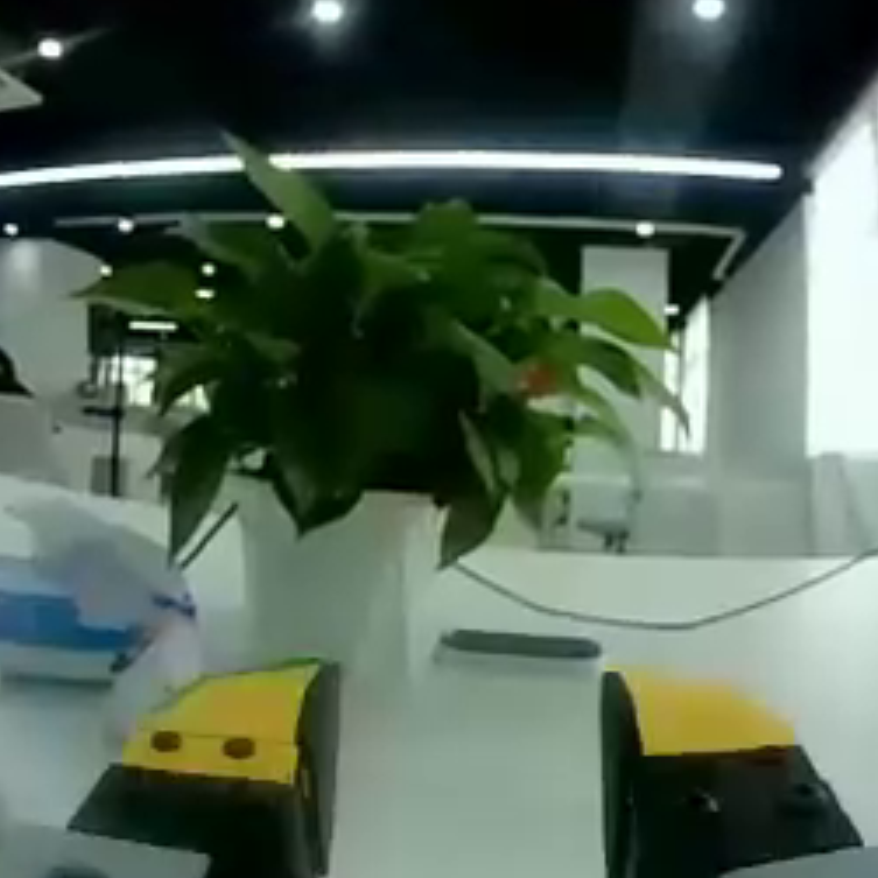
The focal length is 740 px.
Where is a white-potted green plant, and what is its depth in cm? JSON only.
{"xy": [400, 383], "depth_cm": 38.4}
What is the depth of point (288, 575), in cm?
42.9
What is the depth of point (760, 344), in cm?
521.0
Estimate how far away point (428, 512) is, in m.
0.418
